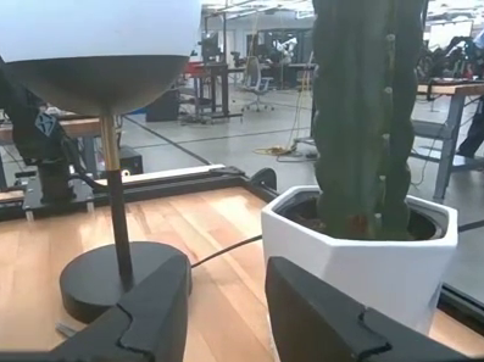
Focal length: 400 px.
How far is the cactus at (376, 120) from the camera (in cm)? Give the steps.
Real span ≈ 6.1 cm
Endpoints: (315, 120), (410, 120)
Span in pixels = 410 − 315 = 95 px
Depth = focal length × real span / span in pixels = 400 × 6.1 / 95 = 25.7 cm
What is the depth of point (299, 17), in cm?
497.8
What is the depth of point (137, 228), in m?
0.66
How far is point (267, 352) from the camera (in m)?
0.36
